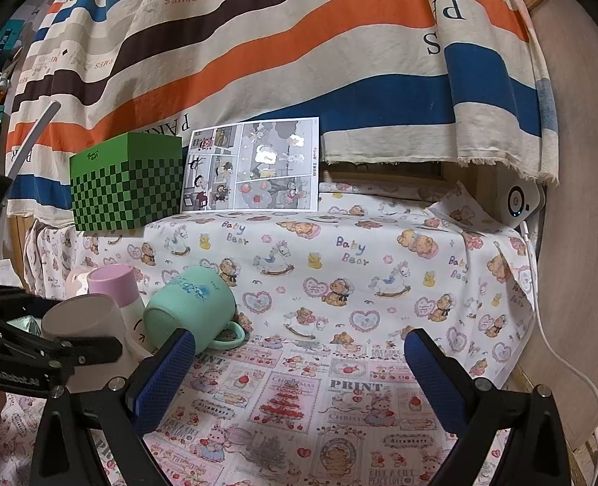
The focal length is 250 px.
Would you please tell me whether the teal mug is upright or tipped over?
Tipped over
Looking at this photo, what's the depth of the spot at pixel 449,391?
2.4 inches
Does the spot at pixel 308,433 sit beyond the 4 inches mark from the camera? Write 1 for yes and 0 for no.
1
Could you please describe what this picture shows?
An open black gripper with blue pads faces a surface covered in patterned fabric, with mugs on the left, a green checkered box and a printed picture sheet behind them, and a striped cloth hanging at the back.
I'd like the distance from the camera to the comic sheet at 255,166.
14.8 inches
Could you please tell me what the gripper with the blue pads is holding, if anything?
Nothing
